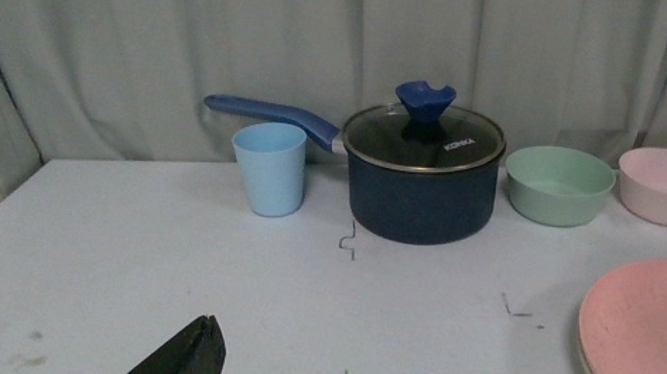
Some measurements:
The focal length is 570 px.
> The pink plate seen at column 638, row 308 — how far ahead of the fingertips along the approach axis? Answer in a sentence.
That'd be 28.6cm.
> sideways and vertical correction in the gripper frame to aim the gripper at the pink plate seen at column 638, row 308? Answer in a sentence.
Shift 20.1cm right and 24.3cm down.
